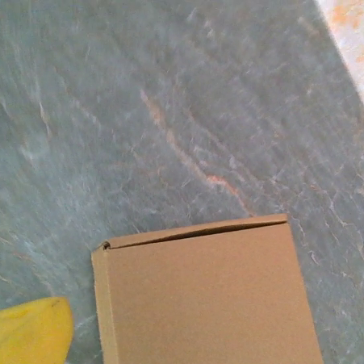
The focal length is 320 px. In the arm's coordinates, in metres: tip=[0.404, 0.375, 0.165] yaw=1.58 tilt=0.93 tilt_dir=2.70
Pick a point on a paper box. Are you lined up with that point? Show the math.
Paper box: pixel (210, 315)
Spot straight below the gripper: (139, 308)
Gap right in the image ≈ 0.043 m
Gap up in the image ≈ -0.004 m
Image right, in the arm's axes = (cos(yaw), sin(yaw)) = (cos(1.58), sin(1.58)) = (-0.009, 1.000)
Image up, in the arm's axes = (-sin(yaw), cos(yaw)) = (-1.000, -0.009)
Move = gap right × image right + gap up × image up = 0.043 × (-0.009, 1.000) + (-0.004) × (-1.000, -0.009) = (0.004, 0.043) m
Goal = tip + move = (0.404, 0.375) + (0.004, 0.043) = (0.408, 0.418) m
Length of the move = √(0.004² + 0.043²) = 0.043 m
Lined up (within 0.02 m)? 0.043 ≥ 0.02, so no
